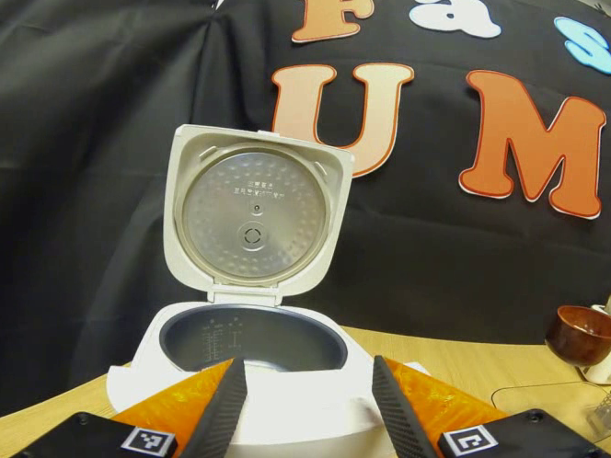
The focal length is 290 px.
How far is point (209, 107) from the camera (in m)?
0.722
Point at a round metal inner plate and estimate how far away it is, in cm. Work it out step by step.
Position in the image: (256, 207)
Edges: (184, 230), (325, 200)
Size in pixels = √((325 − 184)² + (230 − 200)²) = 144 px
Real size ≈ 19.3 cm
Depth = focal length × real size / size in pixels = 290 × 19.3 / 144 = 38.9 cm
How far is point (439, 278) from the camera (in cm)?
58.7
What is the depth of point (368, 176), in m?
0.577
